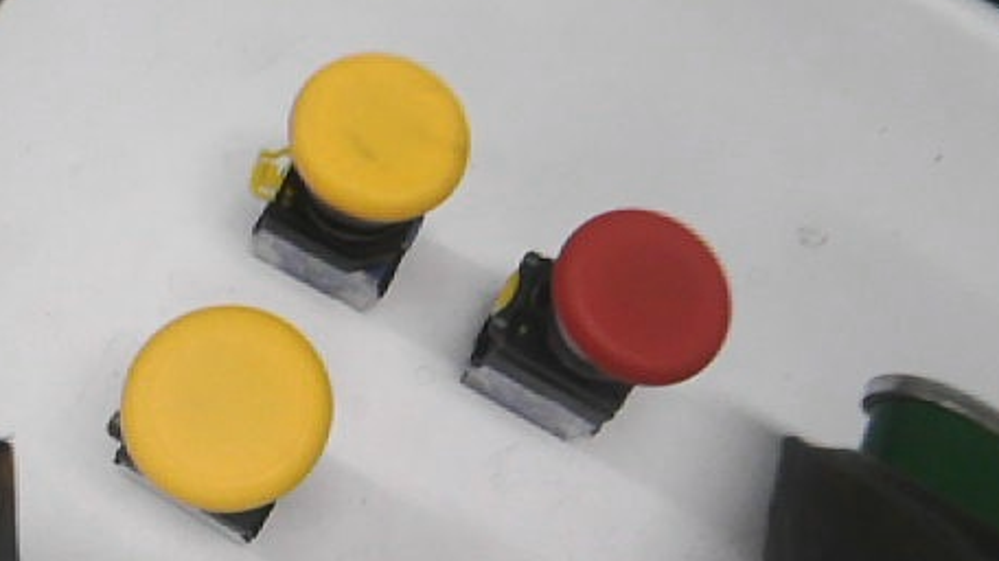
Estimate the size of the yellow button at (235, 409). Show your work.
Actual size ≈ 3.8 cm
Opposite edges: (121, 409), (331, 409)
Apparent size = 331 − 121 = 210 px
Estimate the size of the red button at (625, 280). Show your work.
Actual size ≈ 3.8 cm
Opposite edges: (576, 231), (708, 363)
Apparent size = √((708 − 576)² + (363 − 231)²) = 187 px
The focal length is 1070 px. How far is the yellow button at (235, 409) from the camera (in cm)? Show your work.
Distance from the camera = focal length × actual size / apparent size = 1070 × 3.8 / 210 = 19.4 cm
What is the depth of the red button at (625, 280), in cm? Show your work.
Distance from the camera = focal length × actual size / apparent size = 1070 × 3.8 / 187 = 21.7 cm
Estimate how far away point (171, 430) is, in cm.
19.2
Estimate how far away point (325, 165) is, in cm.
21.6
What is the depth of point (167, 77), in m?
0.29
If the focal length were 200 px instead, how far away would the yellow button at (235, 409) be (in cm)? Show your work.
Distance from the camera = focal length × actual size / apparent size = 200 × 3.8 / 210 = 3.6 cm
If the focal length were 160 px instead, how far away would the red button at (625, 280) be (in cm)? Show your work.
Distance from the camera = focal length × actual size / apparent size = 160 × 3.8 / 187 = 3.3 cm
